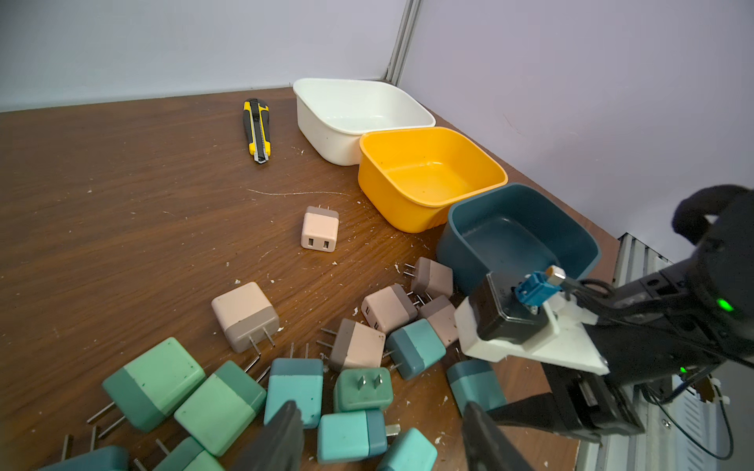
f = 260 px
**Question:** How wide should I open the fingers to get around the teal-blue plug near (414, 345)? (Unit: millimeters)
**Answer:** It's about 50 millimeters across.

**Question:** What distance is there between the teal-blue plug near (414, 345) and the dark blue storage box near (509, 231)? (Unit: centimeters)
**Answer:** Estimated: 30.6 centimeters.

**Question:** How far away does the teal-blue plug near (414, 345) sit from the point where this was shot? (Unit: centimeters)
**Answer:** It's roughly 25.3 centimeters from the lens.

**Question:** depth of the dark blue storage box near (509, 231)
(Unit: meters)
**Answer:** It's roughly 0.458 meters from the lens.

